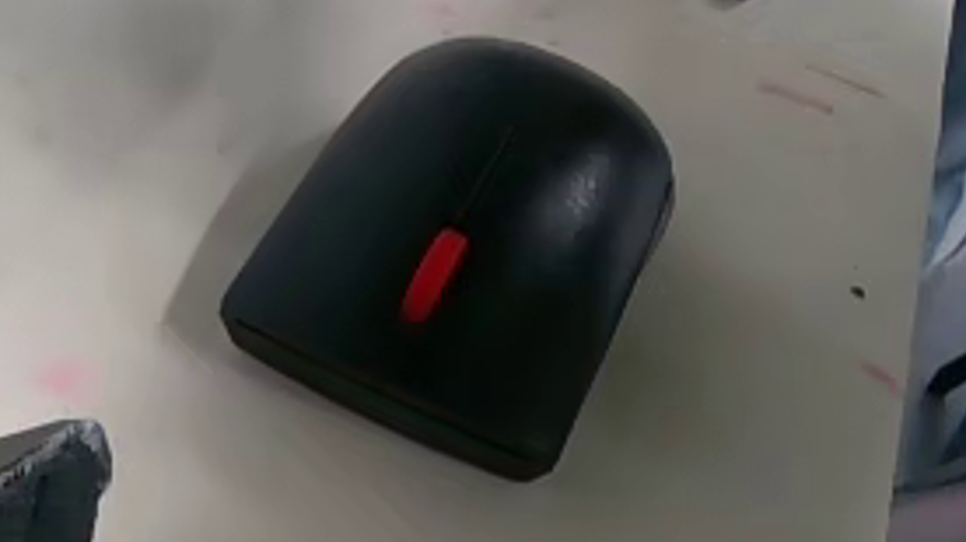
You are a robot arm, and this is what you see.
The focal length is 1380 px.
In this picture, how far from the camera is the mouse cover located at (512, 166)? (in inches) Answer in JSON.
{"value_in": 9.7}
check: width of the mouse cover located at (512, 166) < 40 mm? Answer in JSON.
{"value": false}
